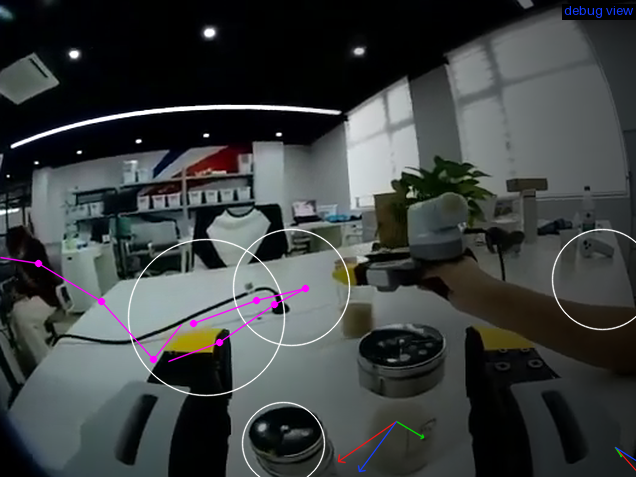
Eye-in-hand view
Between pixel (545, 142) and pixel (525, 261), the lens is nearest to pixel (525, 261).
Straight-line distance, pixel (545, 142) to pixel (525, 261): 178 centimetres.
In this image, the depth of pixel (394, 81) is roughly 288 centimetres.
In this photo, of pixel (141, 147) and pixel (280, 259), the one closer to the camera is pixel (280, 259).
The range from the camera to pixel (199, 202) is 450 centimetres.
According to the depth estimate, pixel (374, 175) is 373 centimetres from the camera.
